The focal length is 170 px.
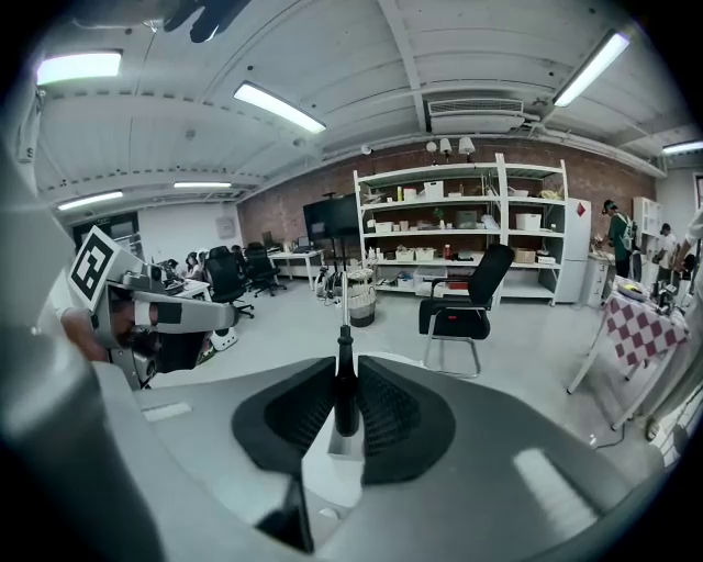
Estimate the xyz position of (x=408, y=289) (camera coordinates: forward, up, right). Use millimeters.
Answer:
(2496, -189, 915)

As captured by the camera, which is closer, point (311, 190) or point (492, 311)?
point (492, 311)

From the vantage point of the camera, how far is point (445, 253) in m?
2.254

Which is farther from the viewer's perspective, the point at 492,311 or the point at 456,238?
the point at 456,238

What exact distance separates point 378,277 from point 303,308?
1.450 metres

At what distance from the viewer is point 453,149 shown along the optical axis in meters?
1.957

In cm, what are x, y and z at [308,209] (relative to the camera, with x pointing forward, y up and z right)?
(333.4, 144.2, -86.5)

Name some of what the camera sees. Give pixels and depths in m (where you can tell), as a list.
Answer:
- screwdriver [346,380]
- checkered table [642,318]
- black office chair [468,303]: 0.959 m

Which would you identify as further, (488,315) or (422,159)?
(422,159)

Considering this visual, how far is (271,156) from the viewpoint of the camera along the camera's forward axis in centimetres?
294.7

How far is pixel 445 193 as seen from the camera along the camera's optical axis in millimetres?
2276

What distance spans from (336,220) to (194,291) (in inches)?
99.85

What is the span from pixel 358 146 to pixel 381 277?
254.8cm

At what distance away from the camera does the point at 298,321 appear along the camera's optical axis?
2346 mm

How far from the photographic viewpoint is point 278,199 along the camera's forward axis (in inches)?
156.66

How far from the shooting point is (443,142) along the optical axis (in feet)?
5.788

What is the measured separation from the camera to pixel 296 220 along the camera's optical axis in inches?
152.47

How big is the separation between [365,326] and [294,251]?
2553 millimetres
